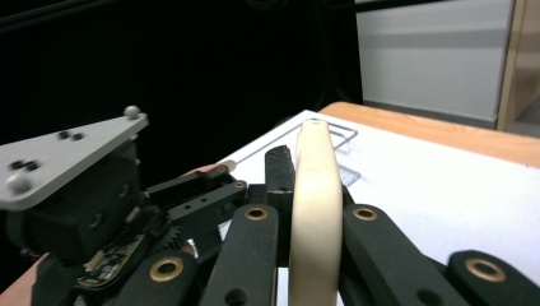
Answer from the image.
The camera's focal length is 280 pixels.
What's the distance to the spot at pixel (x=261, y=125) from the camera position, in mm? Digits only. 1483
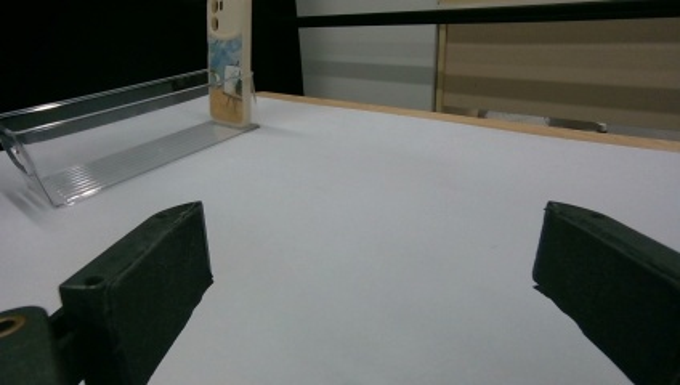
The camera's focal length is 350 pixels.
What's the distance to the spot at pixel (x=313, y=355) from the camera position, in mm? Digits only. 169
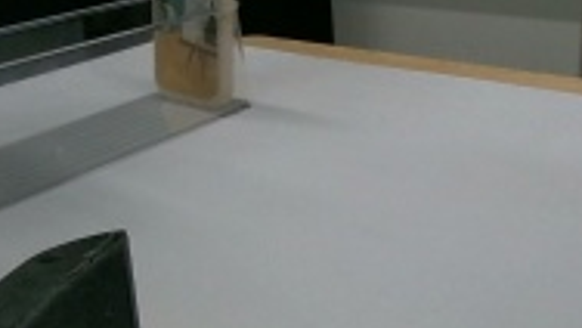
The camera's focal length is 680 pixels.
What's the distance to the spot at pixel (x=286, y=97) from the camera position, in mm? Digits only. 511
